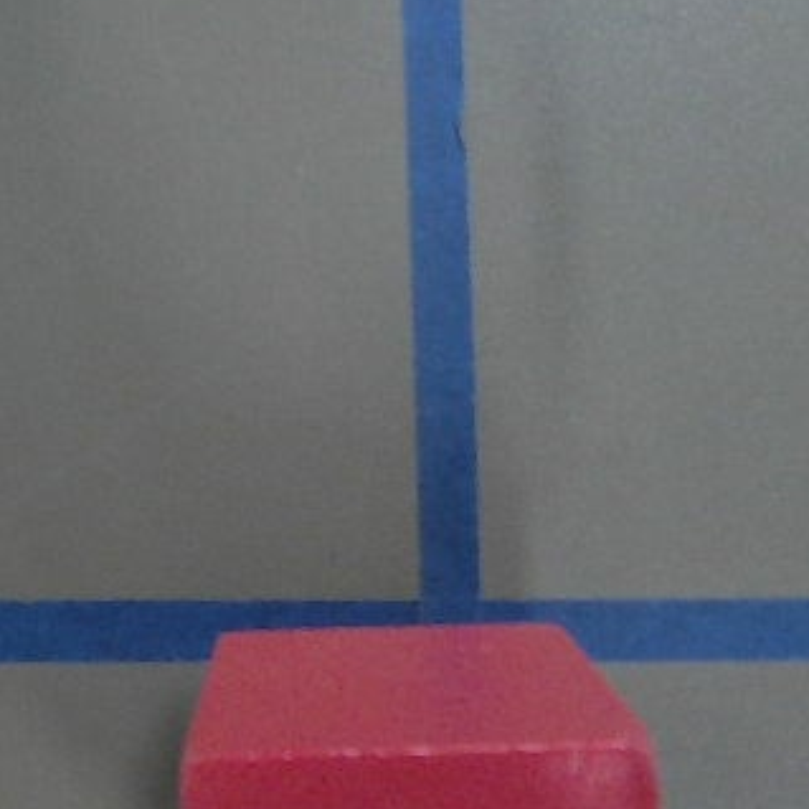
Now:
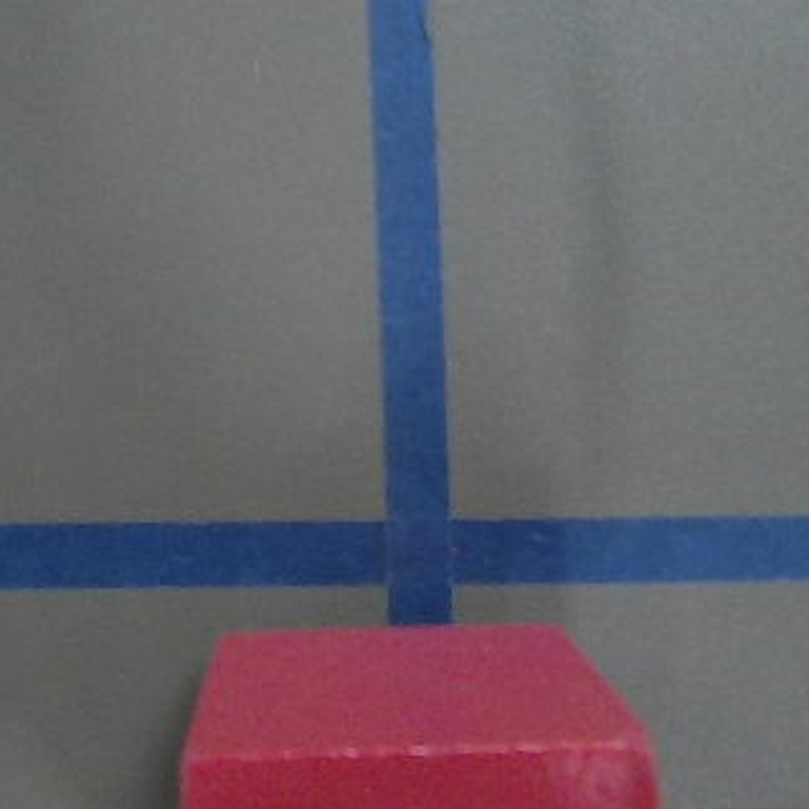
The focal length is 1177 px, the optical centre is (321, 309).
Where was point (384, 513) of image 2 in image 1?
[417, 593]
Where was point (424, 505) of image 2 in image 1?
[456, 586]
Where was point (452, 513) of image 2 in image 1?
[482, 594]
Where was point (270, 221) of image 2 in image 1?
[312, 315]
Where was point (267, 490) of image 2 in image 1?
[308, 570]
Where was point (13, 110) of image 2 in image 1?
[70, 207]
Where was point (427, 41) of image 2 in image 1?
[461, 146]
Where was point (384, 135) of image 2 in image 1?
[420, 234]
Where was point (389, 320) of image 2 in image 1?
[424, 410]
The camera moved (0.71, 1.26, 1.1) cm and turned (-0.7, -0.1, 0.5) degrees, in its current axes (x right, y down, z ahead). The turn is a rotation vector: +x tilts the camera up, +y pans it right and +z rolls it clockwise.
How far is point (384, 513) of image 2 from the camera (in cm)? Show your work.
Match in image 1: (417, 593)
Lens distortion: small
Corrected for the turn = (417, 593) rotated by (0.7, 0.1, -0.5) degrees = (421, 577)
Parallax in y = 577 - 513 = 64 px
Pixels from centre = 577 - 309 = 268 px
Depth = (focal length · move down - pixels from centre · move ahead) / parallax = (1177 · 1.26 - 268 · 1.1) / 64 = (1483.02 - 294.8) / 64 = 1188.22 / 64 = 18.6 cm
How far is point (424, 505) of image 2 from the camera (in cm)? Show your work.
Match in image 1: (456, 586)
Lens distortion: small
Corrected for the turn = (456, 586) rotated by (0.7, 0.1, -0.5) degrees = (460, 570)
Parallax in y = 570 - 505 = 65 px
Pixels from centre = 570 - 309 = 261 px
Depth = (focal length · move down - pixels from centre · move ahead) / parallax = (1177 · 1.26 - 261 · 1.1) / 65 = (1483.02 - 287.1) / 65 = 1195.92 / 65 = 18.4 cm
